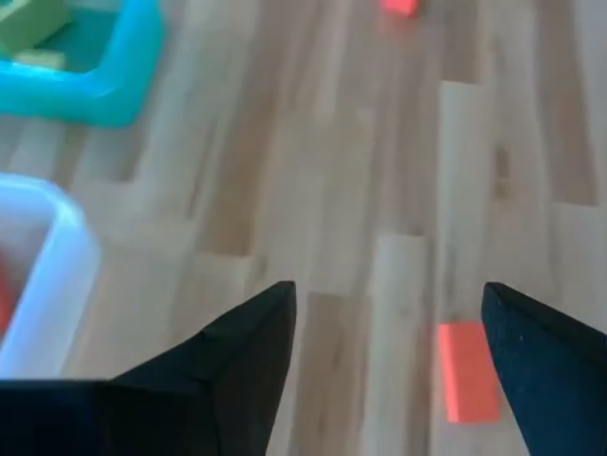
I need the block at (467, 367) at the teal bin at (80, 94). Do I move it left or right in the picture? left
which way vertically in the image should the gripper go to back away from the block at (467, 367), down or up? up
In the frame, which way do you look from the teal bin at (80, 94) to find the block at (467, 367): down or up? down
